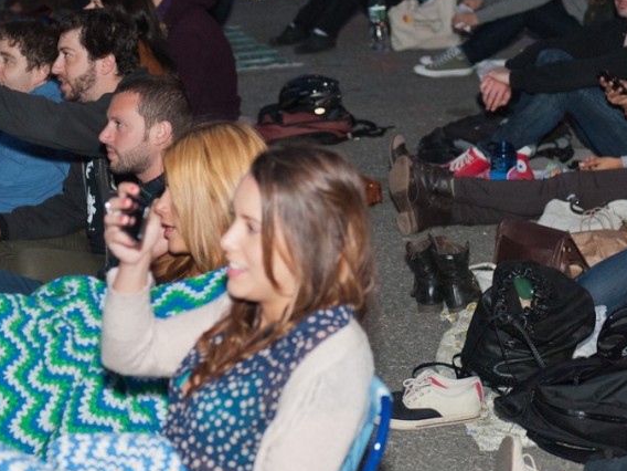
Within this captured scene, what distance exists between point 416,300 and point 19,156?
1735 millimetres

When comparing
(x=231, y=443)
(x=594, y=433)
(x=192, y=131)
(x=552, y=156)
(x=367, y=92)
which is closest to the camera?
(x=231, y=443)

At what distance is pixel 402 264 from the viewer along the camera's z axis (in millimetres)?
6579

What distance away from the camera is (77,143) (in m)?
5.09

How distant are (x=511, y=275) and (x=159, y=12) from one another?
3210mm

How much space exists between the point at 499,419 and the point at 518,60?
142 inches

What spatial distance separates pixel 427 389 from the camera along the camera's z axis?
5009 millimetres

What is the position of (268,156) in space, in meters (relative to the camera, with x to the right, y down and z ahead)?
(-0.09, -0.17, 3.04)

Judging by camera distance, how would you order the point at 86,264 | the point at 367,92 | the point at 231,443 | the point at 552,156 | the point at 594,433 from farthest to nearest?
the point at 367,92 > the point at 552,156 > the point at 86,264 > the point at 594,433 > the point at 231,443

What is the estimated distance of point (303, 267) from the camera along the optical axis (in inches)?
119

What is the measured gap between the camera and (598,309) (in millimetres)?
5576

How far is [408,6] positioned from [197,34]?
408 centimetres

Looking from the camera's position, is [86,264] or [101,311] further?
[86,264]

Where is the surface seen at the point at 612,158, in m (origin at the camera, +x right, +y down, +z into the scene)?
(1.43, -0.37, 7.03)

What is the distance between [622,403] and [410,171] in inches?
97.3

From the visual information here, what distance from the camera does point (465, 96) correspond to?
31.4ft

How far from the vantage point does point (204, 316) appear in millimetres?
3404

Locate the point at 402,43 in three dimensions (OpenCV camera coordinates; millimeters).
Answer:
(662, -1429, 10848)

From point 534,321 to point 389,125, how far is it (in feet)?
12.7

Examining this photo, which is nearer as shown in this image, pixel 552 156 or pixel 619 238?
pixel 619 238

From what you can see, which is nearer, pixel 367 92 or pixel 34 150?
pixel 34 150

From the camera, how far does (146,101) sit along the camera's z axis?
4.79 meters

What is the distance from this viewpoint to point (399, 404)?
5.05 meters
